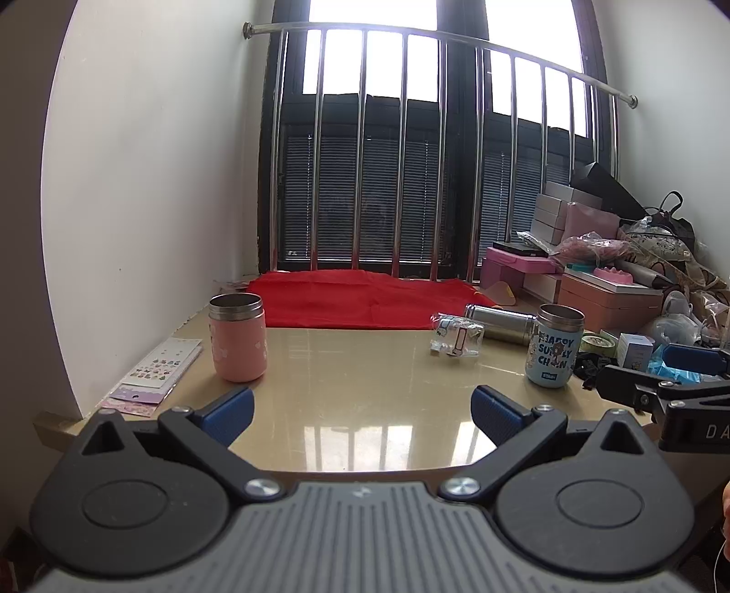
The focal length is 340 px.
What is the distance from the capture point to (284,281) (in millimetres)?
853

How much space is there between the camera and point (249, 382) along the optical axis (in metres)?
0.470

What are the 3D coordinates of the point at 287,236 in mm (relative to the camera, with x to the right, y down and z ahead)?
(-260, -229, 1125)

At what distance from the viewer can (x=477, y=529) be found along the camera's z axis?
4.6cm

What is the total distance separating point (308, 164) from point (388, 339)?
703mm

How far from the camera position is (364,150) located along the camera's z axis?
103.1 centimetres

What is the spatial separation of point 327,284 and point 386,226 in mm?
372

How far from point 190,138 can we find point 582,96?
144.7 cm

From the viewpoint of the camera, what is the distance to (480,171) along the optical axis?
1.021m

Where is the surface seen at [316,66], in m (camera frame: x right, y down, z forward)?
(-0.162, -0.813, 0.953)

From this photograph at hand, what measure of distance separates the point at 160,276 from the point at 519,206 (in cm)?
112.8

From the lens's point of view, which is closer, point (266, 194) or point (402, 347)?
point (402, 347)

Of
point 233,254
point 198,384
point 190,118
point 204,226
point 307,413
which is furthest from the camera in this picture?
point 233,254

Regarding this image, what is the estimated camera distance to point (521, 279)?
97.8 centimetres

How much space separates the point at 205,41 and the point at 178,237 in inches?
19.40

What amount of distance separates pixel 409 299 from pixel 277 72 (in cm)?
82.6

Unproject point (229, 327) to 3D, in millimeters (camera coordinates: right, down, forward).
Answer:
(-178, 30, 428)

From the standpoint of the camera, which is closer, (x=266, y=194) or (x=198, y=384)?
(x=198, y=384)

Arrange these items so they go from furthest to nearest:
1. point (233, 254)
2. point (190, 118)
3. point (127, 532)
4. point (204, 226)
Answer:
point (233, 254) > point (204, 226) > point (190, 118) > point (127, 532)

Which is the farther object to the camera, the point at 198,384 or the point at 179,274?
the point at 179,274

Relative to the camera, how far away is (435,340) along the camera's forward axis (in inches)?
24.75

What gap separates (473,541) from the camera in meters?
0.044

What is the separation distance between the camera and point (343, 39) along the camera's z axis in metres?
0.897
